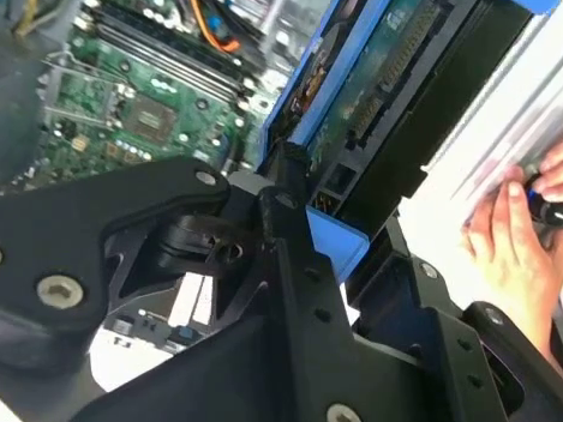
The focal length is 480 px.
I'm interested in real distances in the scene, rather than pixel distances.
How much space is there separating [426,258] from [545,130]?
0.610ft

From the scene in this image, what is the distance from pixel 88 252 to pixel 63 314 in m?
0.013

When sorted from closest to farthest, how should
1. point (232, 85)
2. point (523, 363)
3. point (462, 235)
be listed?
point (523, 363), point (232, 85), point (462, 235)

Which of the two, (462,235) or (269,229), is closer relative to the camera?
(269,229)

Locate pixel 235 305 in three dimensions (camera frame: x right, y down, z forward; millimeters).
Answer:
(-10, 21, 107)

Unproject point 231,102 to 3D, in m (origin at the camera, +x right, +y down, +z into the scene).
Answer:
(-0.046, -0.100, 0.442)

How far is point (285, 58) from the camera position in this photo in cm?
35.7

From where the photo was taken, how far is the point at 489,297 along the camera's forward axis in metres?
0.535

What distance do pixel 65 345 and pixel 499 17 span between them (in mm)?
104

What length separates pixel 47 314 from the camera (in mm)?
62

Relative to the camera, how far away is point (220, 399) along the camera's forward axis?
0.215ft

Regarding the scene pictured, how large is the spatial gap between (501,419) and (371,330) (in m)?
0.047

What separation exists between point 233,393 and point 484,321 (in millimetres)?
70

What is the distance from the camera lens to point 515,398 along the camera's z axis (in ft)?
0.326

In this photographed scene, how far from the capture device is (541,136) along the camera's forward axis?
465 millimetres

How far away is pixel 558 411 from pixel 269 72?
317mm

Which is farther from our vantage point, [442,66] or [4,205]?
[442,66]

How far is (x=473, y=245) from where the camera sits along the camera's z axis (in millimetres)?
496

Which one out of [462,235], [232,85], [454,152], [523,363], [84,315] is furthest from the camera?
[462,235]

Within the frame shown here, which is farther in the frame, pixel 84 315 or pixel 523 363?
pixel 523 363

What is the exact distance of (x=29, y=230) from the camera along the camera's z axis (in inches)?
2.86

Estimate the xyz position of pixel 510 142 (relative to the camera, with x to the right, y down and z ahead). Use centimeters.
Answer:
(23.1, -6.9, 47.0)

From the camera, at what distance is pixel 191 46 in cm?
41.6
